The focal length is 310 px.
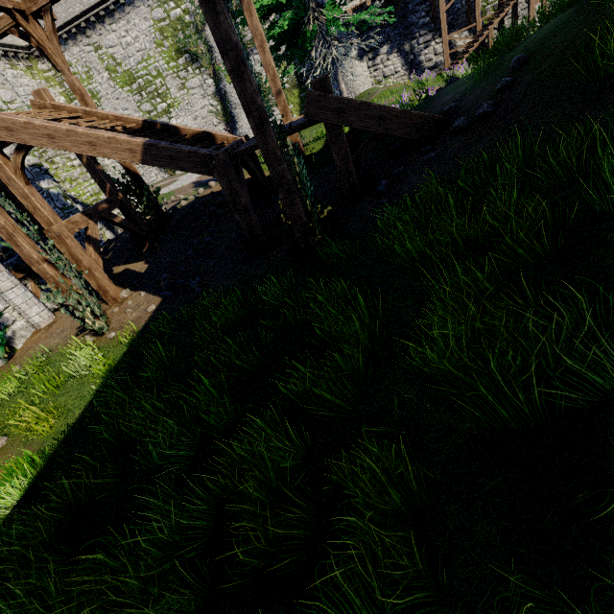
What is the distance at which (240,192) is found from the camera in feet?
24.3

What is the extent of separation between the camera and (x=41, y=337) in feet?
31.0

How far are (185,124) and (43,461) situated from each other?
33.3 meters

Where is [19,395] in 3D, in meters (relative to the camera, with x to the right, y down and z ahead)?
(-6.47, 2.00, 6.91)

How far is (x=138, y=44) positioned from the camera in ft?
86.8

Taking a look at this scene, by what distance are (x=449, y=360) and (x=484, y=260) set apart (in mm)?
1521

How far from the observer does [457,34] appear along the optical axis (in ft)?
76.2

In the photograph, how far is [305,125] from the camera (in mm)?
6883

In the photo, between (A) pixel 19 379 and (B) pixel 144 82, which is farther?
(B) pixel 144 82

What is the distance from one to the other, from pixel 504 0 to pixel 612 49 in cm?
2916

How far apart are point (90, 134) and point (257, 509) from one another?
8.23 m

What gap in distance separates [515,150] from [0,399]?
11.0 meters

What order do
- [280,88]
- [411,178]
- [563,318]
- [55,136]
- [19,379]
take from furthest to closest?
1. [280,88]
2. [19,379]
3. [55,136]
4. [411,178]
5. [563,318]

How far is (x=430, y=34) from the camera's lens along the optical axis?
23359 mm

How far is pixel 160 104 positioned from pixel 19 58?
11.0 m

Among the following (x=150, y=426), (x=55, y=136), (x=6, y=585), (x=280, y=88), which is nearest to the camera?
(x=6, y=585)

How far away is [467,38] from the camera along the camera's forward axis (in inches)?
878

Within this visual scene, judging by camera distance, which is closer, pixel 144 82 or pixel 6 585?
pixel 6 585

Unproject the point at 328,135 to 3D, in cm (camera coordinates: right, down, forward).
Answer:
(48, -382, 684)

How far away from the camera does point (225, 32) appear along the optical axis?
188 inches

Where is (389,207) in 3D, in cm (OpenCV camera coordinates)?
(165, -200, 617)

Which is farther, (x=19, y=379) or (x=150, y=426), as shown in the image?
(x=19, y=379)

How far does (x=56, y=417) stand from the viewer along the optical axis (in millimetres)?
5461
